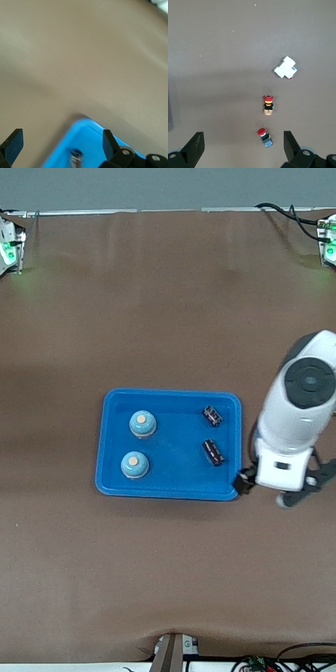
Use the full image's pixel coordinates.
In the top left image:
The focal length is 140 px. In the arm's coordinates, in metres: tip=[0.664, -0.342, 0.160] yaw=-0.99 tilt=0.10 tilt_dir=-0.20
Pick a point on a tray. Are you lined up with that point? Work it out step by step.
Tray: pixel (96, 140)
Going straight down, the gripper lands at: (62, 110)
Gap right in the image ≈ 0.083 m
Gap up in the image ≈ -0.079 m
Image right, in the arm's axes = (cos(yaw), sin(yaw)) = (cos(-0.99), sin(-0.99)) = (0.549, -0.836)
Image up, in the arm's axes = (-sin(yaw), cos(yaw)) = (0.836, 0.549)
Move = gap right × image right + gap up × image up = 0.083 × (0.549, -0.836) + (-0.079) × (0.836, 0.549) = (-0.020, -0.113) m
New position = tip + move = (0.664, -0.342) + (-0.020, -0.113) = (0.644, -0.455) m
Length of the move = √((-0.020)² + (-0.113)²) = 0.115 m
Lined up (within 0.02 m)? 0.115 ≥ 0.02, so no
